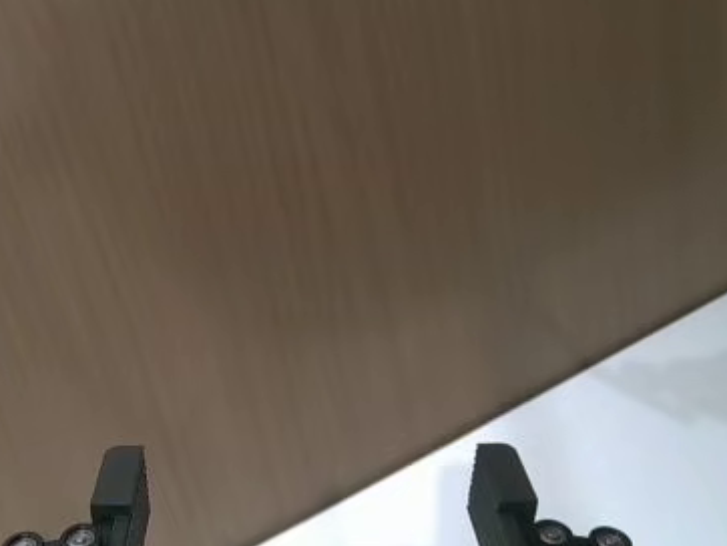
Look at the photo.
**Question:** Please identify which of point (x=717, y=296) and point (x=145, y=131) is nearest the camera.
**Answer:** point (x=145, y=131)

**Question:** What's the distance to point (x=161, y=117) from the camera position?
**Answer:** 36.7 centimetres

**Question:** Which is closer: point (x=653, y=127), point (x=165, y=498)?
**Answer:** point (x=165, y=498)

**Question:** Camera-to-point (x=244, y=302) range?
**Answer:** 40.9 centimetres

